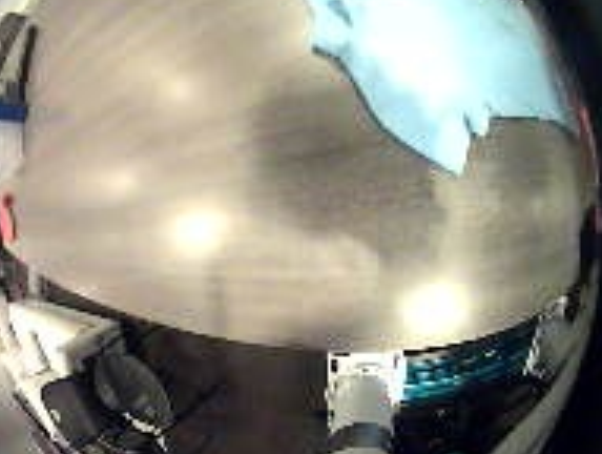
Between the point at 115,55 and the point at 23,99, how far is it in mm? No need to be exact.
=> About 568 millimetres.
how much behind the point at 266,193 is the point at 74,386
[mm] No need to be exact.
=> About 353 millimetres.
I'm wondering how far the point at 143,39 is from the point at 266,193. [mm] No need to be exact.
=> About 358 millimetres.
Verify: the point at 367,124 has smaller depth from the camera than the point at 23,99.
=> Yes.
